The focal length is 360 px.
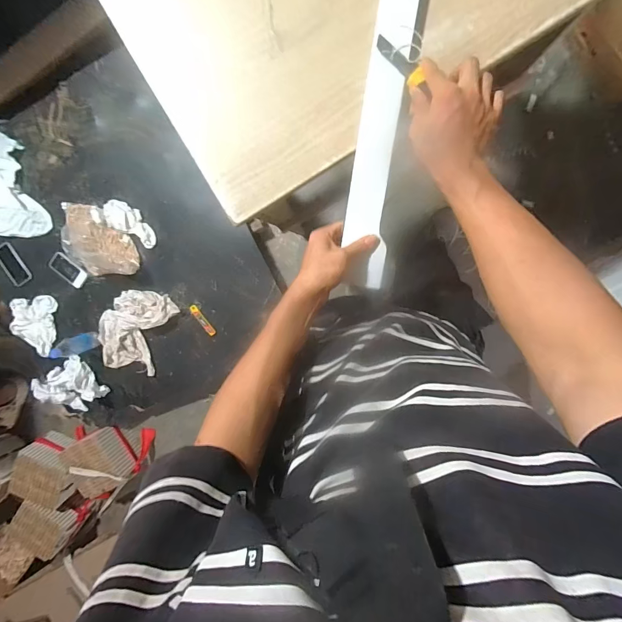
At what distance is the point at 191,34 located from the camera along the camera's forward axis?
0.49 meters

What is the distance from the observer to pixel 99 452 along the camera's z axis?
1421mm

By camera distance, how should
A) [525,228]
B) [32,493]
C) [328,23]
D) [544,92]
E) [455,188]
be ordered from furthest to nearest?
[32,493], [544,92], [328,23], [455,188], [525,228]

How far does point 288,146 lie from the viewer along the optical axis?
1.647ft

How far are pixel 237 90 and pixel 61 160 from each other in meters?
1.19

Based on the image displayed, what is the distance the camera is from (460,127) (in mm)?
401

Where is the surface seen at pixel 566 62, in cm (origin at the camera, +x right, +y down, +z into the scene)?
(82.0, -79.9, 116.0)

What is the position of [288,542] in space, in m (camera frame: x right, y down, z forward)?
(-0.013, 0.129, 0.204)

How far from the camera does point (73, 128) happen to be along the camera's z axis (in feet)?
4.30

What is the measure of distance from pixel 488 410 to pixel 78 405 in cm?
160.7

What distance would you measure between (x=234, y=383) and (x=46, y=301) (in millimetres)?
1329

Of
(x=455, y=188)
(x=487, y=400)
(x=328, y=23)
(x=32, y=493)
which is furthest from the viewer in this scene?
(x=32, y=493)

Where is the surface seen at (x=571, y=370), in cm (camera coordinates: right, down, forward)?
(20.9, 4.7, 29.1)

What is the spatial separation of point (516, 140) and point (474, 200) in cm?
116.2

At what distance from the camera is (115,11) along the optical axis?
48.6cm

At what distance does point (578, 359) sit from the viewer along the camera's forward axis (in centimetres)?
28.7

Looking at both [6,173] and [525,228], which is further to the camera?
[6,173]

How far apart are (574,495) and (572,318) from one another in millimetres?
140

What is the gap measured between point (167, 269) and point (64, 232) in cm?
37.4

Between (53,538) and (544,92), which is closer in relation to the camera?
(544,92)

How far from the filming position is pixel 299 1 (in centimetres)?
46.7

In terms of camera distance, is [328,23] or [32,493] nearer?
[328,23]

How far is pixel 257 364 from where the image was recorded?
0.43 meters
